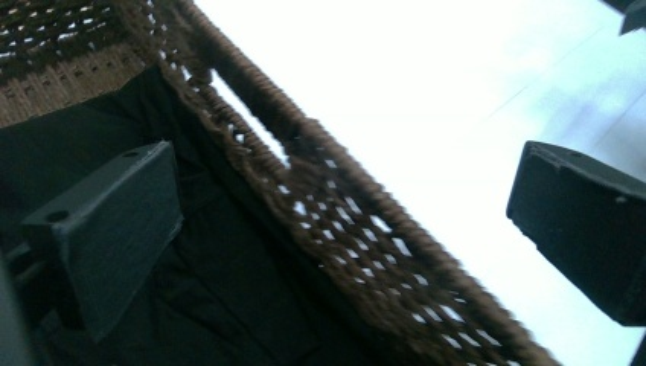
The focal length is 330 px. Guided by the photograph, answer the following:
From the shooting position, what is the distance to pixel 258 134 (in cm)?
19.0

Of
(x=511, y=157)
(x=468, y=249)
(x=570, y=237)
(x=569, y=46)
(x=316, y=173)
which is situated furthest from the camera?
(x=569, y=46)

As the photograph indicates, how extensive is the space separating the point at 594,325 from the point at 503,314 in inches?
7.95

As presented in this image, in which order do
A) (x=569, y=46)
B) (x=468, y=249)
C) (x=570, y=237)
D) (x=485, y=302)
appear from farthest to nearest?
(x=569, y=46)
(x=468, y=249)
(x=485, y=302)
(x=570, y=237)

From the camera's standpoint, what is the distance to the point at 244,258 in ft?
0.661

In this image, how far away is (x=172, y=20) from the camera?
19.1 centimetres

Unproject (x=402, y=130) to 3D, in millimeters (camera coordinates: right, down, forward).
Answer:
(72, -48, 297)

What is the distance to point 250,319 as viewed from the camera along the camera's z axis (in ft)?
0.618

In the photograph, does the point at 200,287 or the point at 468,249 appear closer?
the point at 200,287

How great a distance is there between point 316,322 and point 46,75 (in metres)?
0.271

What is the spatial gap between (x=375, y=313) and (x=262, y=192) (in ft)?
0.311

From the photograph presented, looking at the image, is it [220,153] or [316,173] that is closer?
[316,173]

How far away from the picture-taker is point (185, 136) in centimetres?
21.8

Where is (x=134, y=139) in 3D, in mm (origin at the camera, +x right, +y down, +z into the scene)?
(-128, -30, 223)

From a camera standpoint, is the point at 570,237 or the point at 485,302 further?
the point at 485,302

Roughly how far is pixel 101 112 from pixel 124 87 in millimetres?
23

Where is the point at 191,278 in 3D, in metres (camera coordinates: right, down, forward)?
(-0.077, 0.055, 0.192)

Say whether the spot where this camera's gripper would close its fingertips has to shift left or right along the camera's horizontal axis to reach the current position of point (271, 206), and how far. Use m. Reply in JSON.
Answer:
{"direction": "left", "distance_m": 0.036}

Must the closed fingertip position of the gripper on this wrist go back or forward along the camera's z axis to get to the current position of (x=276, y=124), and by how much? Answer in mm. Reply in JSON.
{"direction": "forward", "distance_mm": 49}

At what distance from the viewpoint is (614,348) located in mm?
238

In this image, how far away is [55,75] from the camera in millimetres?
252

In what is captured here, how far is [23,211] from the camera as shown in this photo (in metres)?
0.192

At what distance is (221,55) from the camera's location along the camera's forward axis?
6.50 inches

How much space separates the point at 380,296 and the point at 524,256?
16.2 cm

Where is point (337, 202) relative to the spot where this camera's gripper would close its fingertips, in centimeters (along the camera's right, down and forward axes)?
(0.2, 1.3, 4.4)

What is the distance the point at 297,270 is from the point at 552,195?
15.3 centimetres

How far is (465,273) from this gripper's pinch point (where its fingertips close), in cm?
6.0
